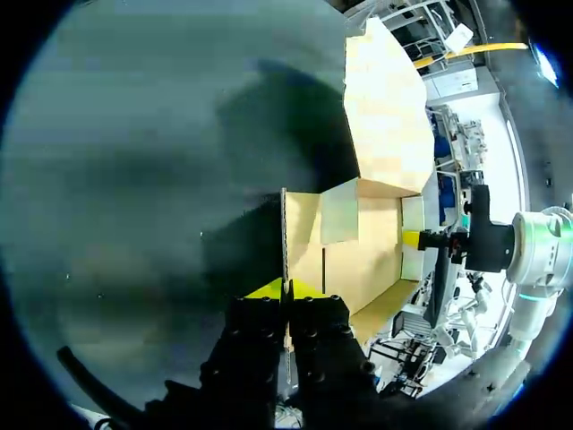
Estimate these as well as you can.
Of point (144, 109) and point (397, 270), the one nearer the lens is point (144, 109).
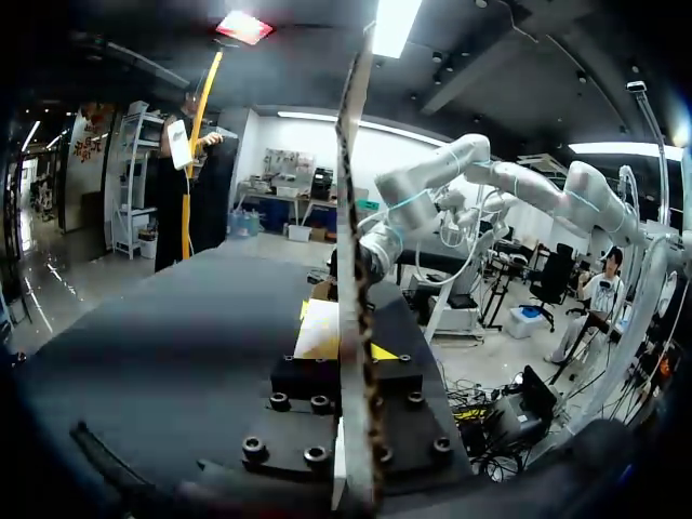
Of point (237, 414) and point (305, 66), the one nearer the lens is point (237, 414).
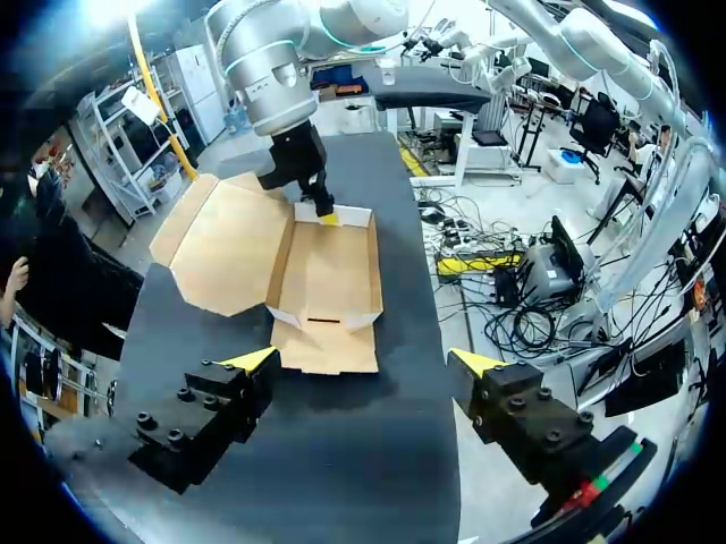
Of point (319, 286) and point (446, 252), the one nearer the lens is point (319, 286).
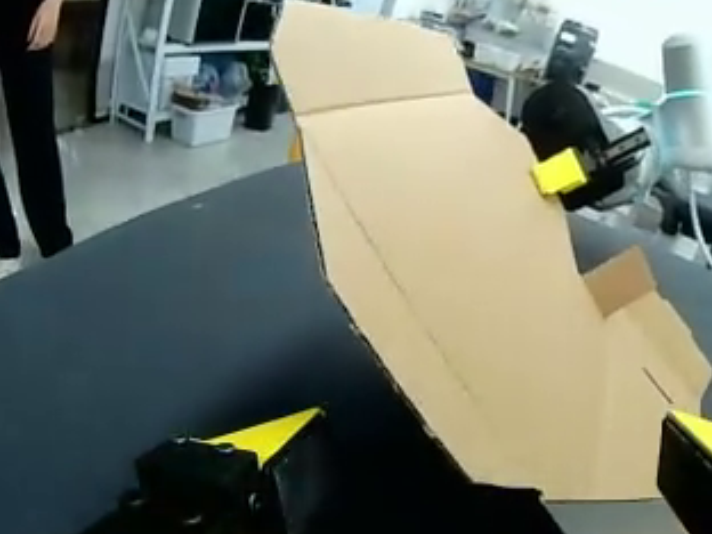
Of point (142, 334) and point (233, 197), the one nearer the lens is point (142, 334).
